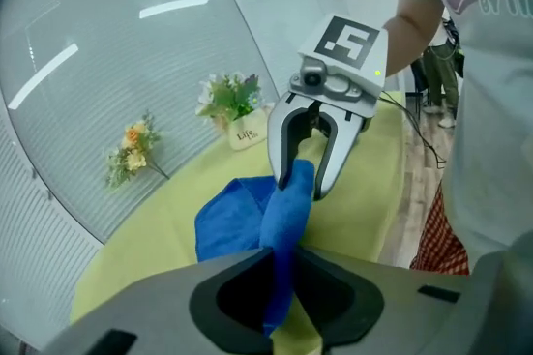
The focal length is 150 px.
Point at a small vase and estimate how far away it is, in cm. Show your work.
Position in the image: (246, 132)
Edge pixels: (242, 117), (255, 143)
Apparent span = √((255 - 242)² + (143 - 117)²) = 29 px
True span ≈ 7.2 cm
Depth = focal length · true span / apparent span = 150 · 7.2 / 29 = 37.2 cm
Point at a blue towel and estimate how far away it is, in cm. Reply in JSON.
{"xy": [254, 214], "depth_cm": 17.6}
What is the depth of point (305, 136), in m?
0.20
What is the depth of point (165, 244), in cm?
19.9
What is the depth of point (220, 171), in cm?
33.3
